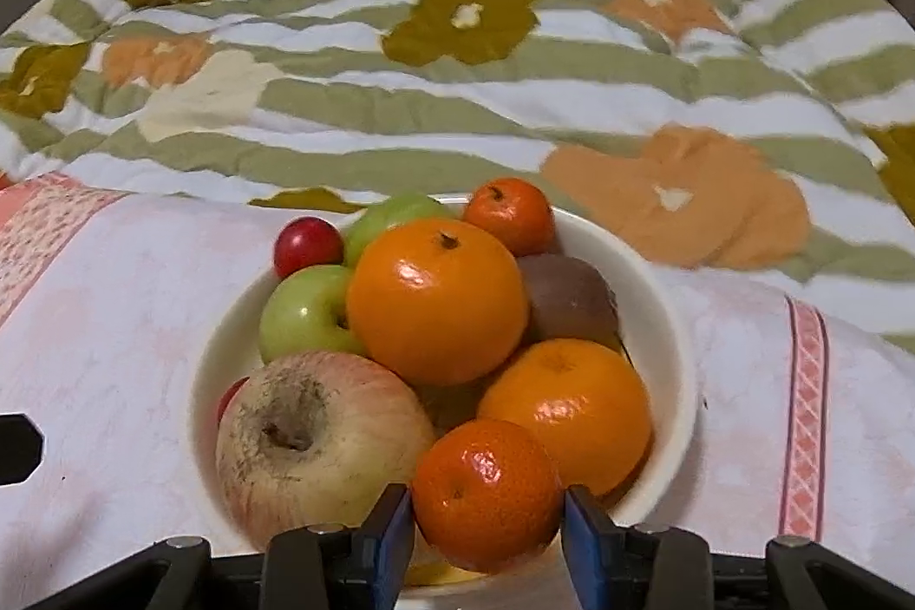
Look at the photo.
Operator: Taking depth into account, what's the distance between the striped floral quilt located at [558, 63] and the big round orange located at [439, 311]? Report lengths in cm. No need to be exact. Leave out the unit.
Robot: 65
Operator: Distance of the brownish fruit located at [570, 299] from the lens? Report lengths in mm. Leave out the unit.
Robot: 246
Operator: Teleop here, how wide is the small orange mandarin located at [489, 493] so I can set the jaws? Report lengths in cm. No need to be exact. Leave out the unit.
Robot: 3
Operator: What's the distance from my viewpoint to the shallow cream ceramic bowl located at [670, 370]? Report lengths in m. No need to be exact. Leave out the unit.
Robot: 0.23
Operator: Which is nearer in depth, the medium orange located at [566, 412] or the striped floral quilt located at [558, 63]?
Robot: medium orange
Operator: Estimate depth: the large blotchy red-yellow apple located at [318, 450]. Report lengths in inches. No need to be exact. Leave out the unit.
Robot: 7
